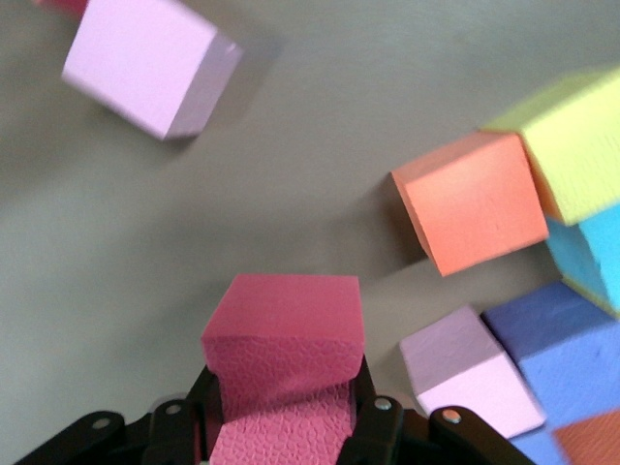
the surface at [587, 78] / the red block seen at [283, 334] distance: 211 mm.
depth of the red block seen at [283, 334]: 129 mm.
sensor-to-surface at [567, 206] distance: 194 mm.
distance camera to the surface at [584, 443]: 280 mm.
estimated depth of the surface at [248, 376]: 132 mm.
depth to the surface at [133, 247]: 286 mm.
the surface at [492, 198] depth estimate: 202 mm.
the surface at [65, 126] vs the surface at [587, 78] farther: The surface at [65, 126].
